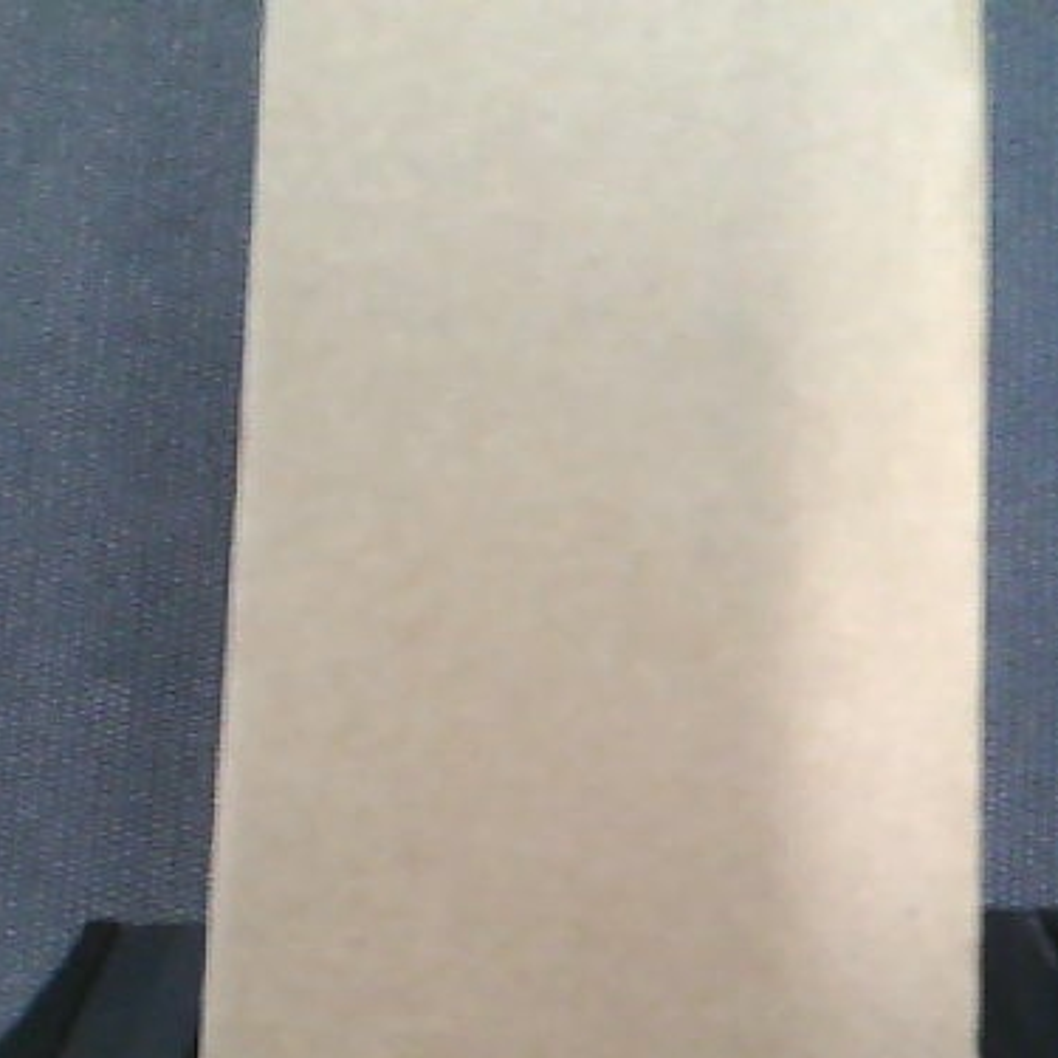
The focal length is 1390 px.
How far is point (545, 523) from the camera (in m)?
0.087
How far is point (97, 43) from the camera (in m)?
0.266
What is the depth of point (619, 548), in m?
0.086
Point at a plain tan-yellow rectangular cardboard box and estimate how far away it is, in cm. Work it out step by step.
Pixel: (599, 861)
Edge pixels: (229, 673), (977, 680)
Apparent size = √((977 - 229)² + (680 - 673)²) = 748 px
Real size ≈ 4.7 cm
Depth = focal length × real size / apparent size = 1390 × 4.7 / 748 = 8.7 cm
